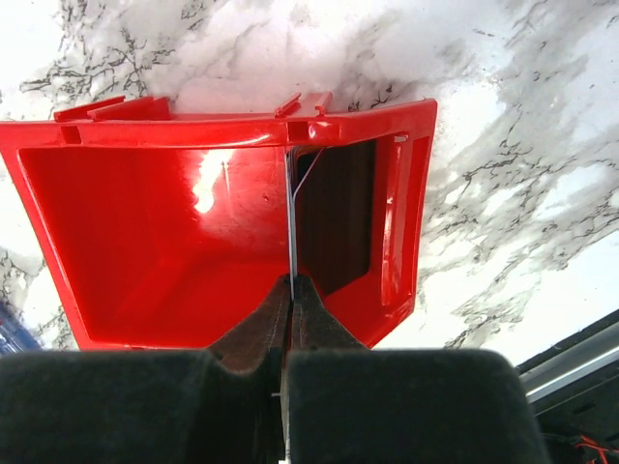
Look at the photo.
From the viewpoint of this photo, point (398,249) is 18 centimeters away.
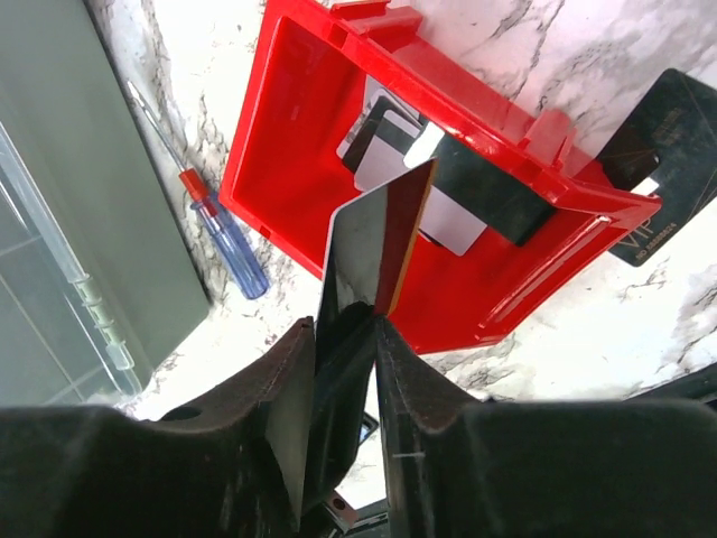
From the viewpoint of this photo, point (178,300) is 41 centimeters away.
